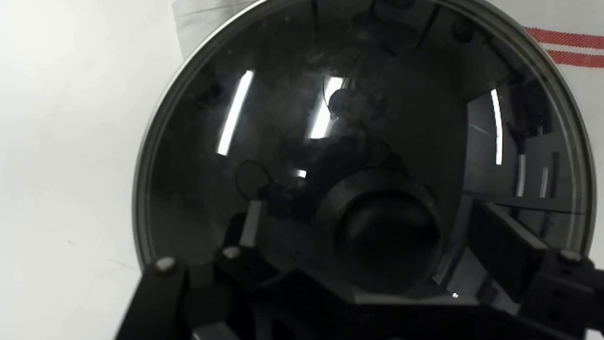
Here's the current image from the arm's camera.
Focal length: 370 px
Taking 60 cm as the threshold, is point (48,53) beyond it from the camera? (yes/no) no
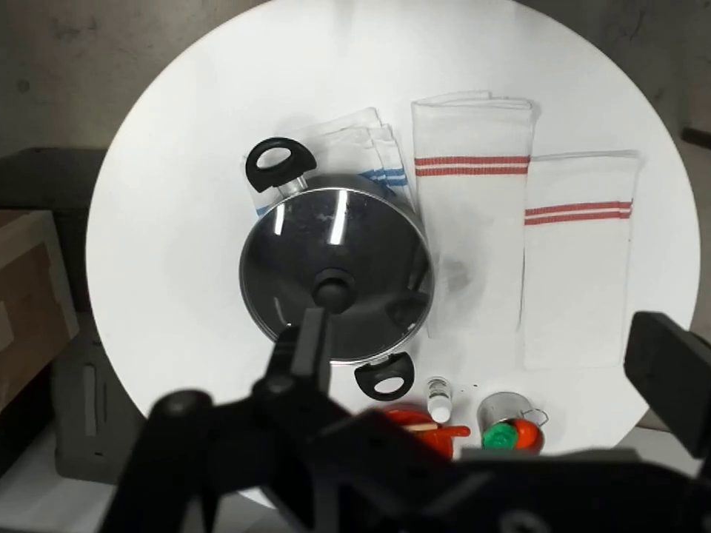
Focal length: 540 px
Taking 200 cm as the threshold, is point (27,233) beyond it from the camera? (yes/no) no
